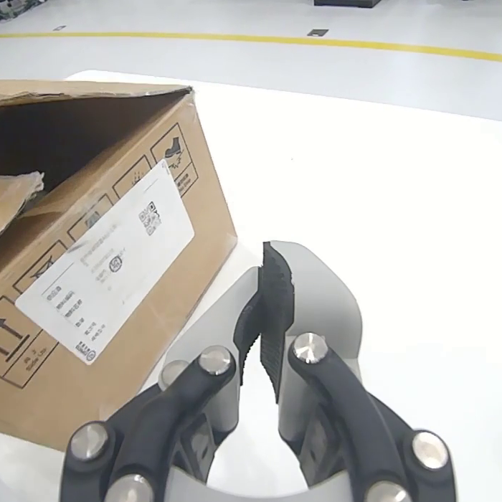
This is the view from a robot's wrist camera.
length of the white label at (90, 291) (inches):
4.8
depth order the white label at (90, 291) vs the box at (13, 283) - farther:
white label
